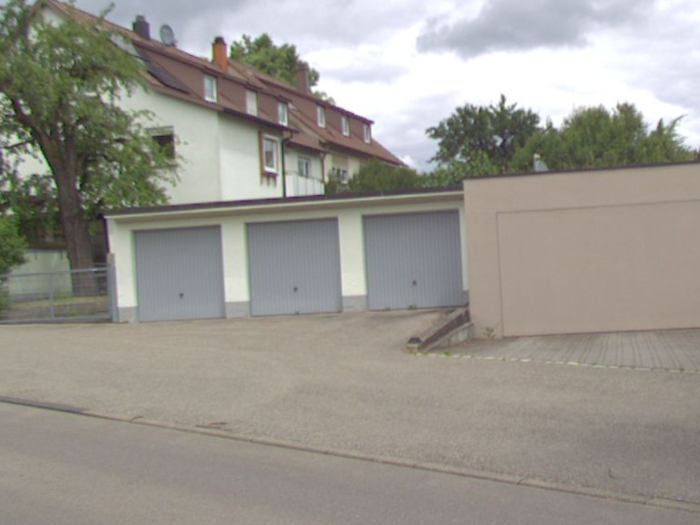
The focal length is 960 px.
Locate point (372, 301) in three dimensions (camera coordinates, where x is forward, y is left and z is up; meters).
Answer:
(21.67, -0.56, -0.85)

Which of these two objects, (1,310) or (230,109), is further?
(230,109)

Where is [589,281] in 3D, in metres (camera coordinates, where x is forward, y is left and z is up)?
(18.34, -4.68, -0.36)

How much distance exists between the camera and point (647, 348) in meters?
14.2

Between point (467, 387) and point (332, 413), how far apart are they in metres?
1.79

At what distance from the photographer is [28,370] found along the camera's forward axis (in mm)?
15933

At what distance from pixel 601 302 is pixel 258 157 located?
22096 millimetres

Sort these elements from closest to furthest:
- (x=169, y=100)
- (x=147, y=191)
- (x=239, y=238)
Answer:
(x=239, y=238) < (x=147, y=191) < (x=169, y=100)

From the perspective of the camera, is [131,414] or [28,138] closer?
[131,414]

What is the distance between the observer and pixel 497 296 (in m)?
18.9

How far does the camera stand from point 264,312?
2236 centimetres

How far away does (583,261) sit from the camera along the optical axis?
18363 millimetres

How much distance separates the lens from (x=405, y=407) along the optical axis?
9864 mm

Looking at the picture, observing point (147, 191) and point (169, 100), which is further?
point (169, 100)

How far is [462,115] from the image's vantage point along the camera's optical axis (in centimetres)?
4157

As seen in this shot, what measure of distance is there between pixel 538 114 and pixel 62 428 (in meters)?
34.4

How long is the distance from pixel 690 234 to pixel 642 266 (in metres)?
1.11

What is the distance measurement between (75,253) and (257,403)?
69.5 ft

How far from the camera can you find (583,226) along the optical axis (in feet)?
60.3

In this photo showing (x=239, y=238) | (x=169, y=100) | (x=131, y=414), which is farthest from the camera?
(x=169, y=100)

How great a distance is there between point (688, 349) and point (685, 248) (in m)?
4.53

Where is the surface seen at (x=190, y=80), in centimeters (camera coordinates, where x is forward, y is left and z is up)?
(3935, 614, 701)

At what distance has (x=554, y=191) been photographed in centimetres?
1852
